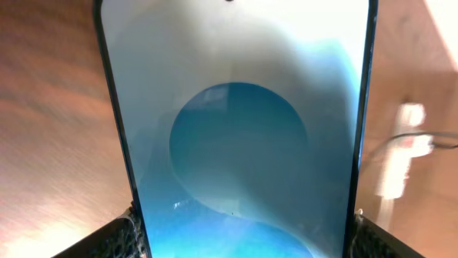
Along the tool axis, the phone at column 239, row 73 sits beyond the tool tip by 0.5 cm.
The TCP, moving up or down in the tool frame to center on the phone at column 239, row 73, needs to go 5.7 cm up.
